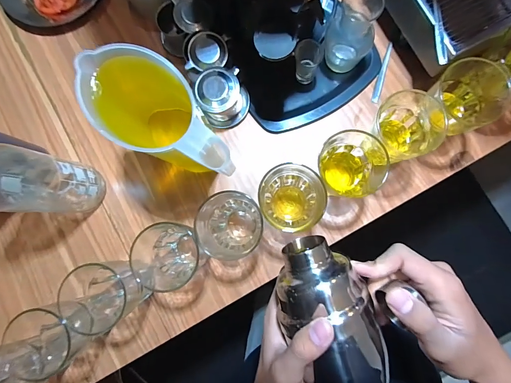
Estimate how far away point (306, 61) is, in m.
0.462
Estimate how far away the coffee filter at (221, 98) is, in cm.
48.4
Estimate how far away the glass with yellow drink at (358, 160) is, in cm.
45.1
